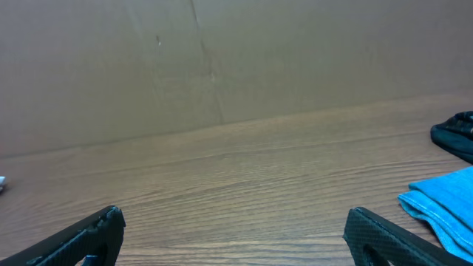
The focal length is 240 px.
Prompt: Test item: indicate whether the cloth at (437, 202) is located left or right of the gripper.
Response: Right.

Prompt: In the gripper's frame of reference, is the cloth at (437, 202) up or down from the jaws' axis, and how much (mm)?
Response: Down: 112 mm.

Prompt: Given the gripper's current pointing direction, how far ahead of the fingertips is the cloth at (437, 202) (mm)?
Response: 141 mm.

